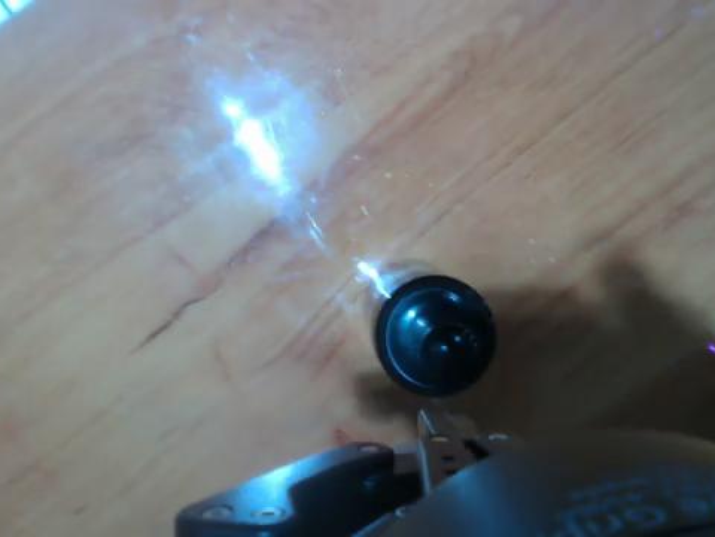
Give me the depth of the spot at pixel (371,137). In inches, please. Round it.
That's 18 in.
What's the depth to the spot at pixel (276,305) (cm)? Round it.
Approximately 46 cm.
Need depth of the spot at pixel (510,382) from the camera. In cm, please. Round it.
48 cm or so.
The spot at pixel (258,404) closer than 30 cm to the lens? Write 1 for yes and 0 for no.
0
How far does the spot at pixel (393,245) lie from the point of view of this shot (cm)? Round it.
46 cm or so.
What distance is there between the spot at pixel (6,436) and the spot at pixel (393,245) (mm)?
I get 300 mm.
